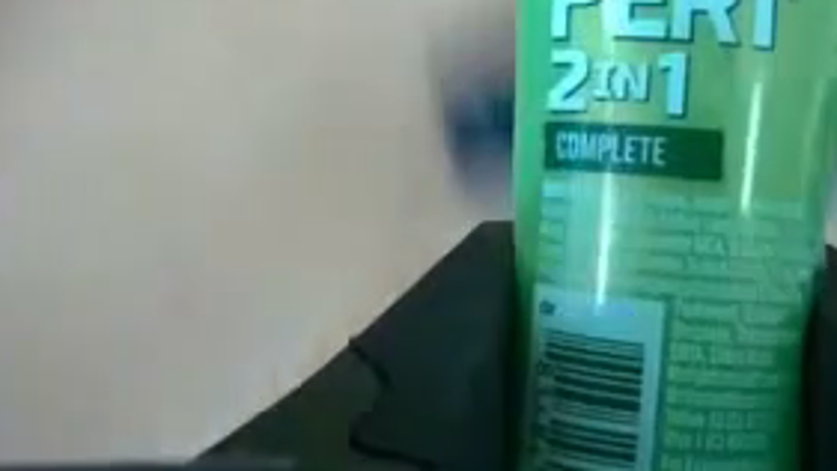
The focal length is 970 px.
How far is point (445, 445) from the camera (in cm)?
6.1
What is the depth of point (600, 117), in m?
0.080
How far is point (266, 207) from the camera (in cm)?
19.6
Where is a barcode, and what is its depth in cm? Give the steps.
Location: (594, 371)
Edge pixels: (529, 457), (648, 465)
Size in pixels = sqrt((648 - 529)**2 + (465 - 457)**2) = 119 px
Physical size ~ 1.0 cm
Distance from the camera = focal length * physical size / size in pixels = 970 * 1.0 / 119 = 8.2 cm
